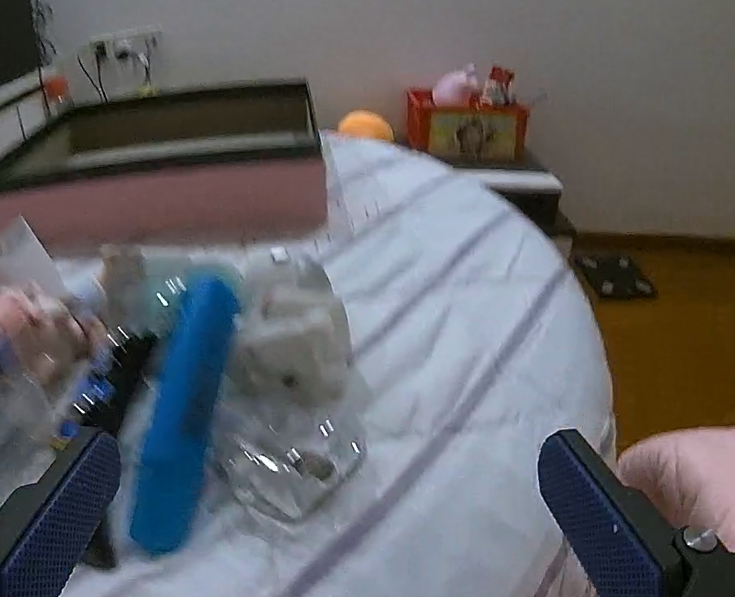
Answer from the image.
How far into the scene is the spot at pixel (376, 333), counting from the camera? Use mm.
approx. 244 mm
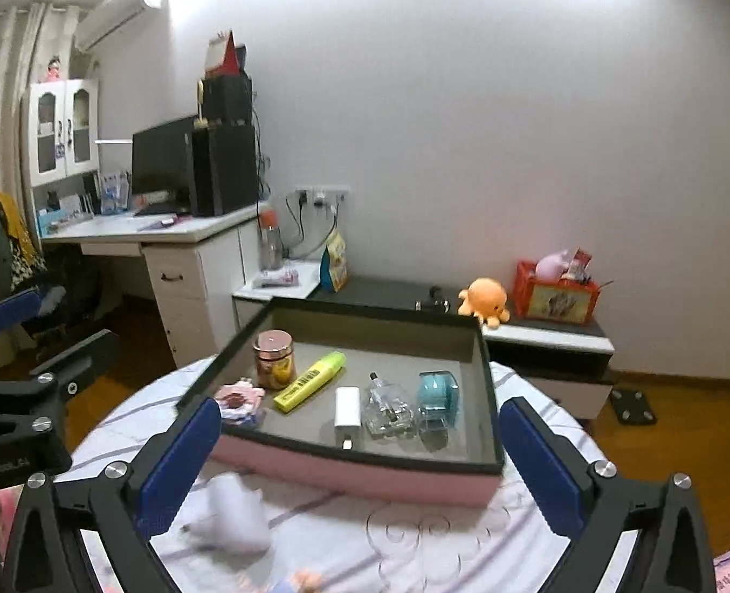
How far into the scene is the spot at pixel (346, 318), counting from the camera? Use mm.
approx. 432 mm
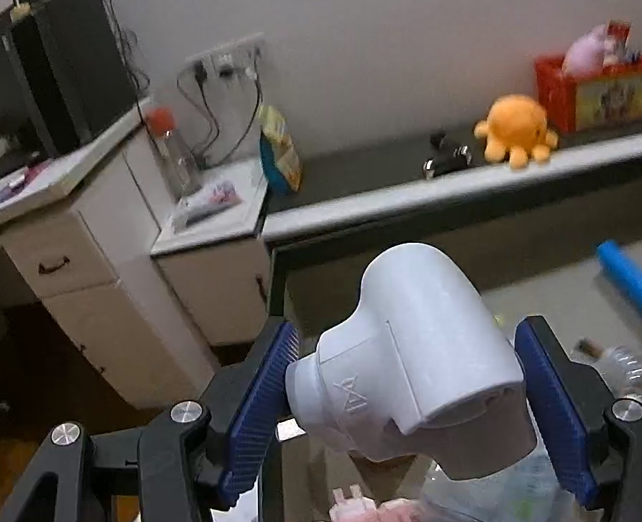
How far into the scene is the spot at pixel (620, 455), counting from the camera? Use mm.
approx. 60 mm
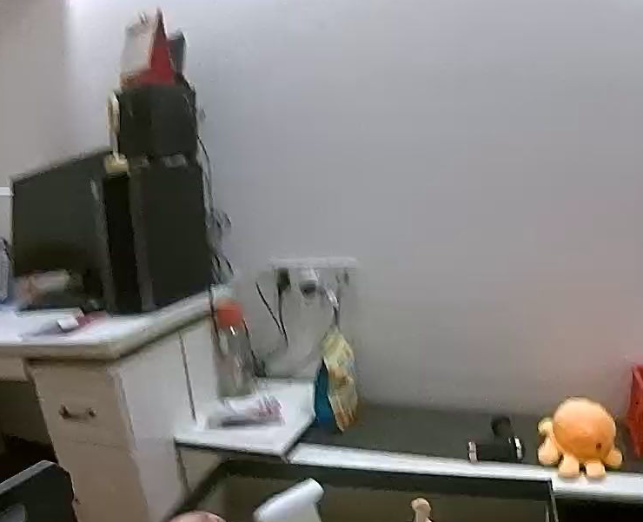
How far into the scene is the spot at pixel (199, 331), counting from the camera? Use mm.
approx. 1369 mm
